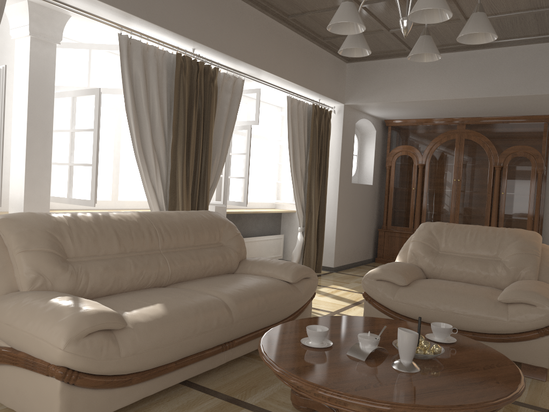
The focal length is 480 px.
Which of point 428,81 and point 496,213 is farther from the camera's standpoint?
point 496,213

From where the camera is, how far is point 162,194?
4030 mm

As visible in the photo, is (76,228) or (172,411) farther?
(76,228)

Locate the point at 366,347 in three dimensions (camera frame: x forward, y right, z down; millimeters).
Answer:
(2085, 406, 620)

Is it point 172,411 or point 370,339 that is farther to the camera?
point 172,411

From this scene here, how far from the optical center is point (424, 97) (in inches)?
232

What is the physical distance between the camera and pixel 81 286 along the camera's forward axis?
2465 millimetres

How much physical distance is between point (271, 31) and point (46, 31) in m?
2.26

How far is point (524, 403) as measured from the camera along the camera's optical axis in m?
2.64

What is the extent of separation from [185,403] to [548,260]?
2848mm

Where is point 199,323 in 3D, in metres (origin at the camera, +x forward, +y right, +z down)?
(2.47, -0.39, 0.61)

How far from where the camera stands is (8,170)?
368cm

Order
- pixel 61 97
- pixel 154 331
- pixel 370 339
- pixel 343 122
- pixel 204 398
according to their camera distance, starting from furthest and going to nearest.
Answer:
pixel 343 122, pixel 61 97, pixel 204 398, pixel 154 331, pixel 370 339

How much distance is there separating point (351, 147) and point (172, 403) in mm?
5014

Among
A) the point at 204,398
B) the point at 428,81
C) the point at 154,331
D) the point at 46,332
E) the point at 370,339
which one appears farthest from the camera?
the point at 428,81

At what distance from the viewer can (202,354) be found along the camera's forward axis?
8.33ft

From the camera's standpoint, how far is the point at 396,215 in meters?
7.55

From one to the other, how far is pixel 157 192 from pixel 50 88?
1134 mm

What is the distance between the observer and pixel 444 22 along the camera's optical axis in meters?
4.86

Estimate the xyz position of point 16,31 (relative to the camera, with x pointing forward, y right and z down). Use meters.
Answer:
(3.43, -1.86, -1.26)

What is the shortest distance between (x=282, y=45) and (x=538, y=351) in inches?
147

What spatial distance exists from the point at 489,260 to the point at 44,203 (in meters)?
3.41

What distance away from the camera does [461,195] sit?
7015mm
